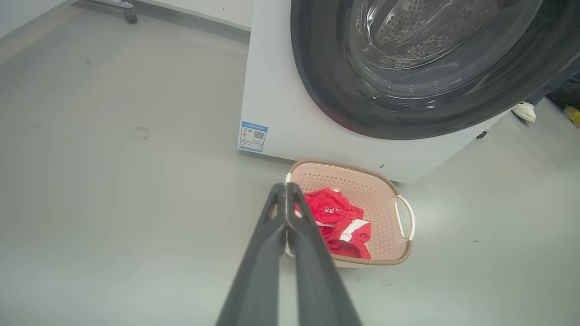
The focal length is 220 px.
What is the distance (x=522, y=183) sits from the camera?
3.427 feet

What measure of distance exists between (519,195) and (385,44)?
1.084 m

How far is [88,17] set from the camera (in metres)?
0.900

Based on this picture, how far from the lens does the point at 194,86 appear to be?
821 mm

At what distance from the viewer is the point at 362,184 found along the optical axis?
636 mm

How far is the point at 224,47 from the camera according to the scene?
1.023 metres

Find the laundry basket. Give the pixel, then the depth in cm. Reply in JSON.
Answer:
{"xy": [385, 213], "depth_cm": 60.2}

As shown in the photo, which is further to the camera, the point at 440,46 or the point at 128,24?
the point at 128,24

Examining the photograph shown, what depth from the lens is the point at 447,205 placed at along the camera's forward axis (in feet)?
2.674

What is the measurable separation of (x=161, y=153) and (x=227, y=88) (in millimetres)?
378

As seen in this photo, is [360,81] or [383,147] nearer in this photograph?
[360,81]

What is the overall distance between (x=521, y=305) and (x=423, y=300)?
381 mm

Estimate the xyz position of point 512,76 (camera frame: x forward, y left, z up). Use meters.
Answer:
(0.354, -0.371, 0.163)

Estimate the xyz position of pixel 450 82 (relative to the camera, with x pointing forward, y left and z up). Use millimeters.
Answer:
(417, -306, 176)

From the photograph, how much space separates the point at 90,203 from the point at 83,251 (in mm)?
115

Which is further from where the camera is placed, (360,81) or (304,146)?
(304,146)

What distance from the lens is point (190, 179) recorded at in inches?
23.81

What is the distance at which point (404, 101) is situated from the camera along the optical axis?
18.14 inches
